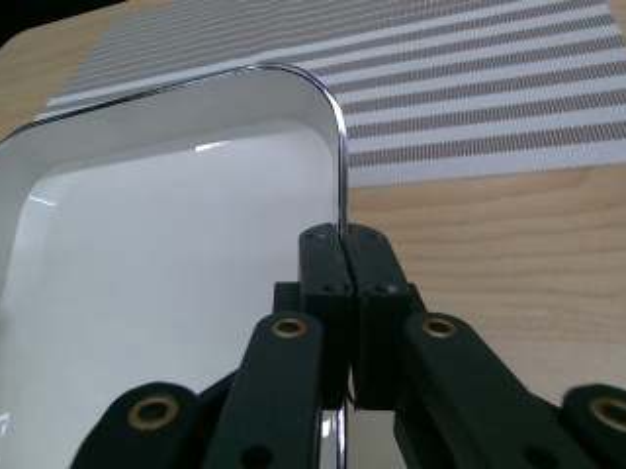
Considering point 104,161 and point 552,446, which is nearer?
point 552,446

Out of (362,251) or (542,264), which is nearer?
(362,251)

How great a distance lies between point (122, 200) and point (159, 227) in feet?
0.08

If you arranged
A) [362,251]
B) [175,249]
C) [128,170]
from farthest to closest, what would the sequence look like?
[128,170] > [175,249] > [362,251]

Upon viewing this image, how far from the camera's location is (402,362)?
2.98 inches

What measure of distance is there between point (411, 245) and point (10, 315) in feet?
0.54

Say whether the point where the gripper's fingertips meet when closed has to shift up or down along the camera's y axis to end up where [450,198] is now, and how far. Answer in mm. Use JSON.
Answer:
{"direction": "up", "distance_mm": 23}

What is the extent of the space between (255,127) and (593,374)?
0.14 metres

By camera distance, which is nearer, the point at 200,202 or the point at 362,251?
the point at 362,251

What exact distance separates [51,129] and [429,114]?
0.607 ft

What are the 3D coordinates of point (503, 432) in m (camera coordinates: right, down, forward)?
(0.022, 0.023, 0.049)

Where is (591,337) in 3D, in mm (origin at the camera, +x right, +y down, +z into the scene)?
(97, 36, 149)

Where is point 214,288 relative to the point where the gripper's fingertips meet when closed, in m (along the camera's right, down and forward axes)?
(-0.036, 0.010, 0.015)

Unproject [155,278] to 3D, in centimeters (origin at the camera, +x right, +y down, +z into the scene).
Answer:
(-5.3, 1.5, 14.2)

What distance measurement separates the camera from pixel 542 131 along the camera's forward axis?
208 millimetres

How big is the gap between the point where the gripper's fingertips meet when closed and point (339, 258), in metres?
0.03

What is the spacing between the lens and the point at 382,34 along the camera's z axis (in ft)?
0.98

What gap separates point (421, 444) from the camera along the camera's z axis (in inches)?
2.61

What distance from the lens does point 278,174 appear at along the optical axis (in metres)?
0.14

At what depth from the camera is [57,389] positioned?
144 mm

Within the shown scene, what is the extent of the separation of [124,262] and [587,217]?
0.600ft

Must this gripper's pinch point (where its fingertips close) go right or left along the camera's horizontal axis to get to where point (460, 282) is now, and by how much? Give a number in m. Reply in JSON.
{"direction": "right", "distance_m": 0.054}

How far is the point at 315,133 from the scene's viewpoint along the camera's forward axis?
138 mm

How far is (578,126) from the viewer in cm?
20.4

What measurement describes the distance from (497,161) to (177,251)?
154 mm

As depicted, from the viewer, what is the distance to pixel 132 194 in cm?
16.4

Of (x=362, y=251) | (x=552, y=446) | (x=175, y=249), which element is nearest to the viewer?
(x=552, y=446)
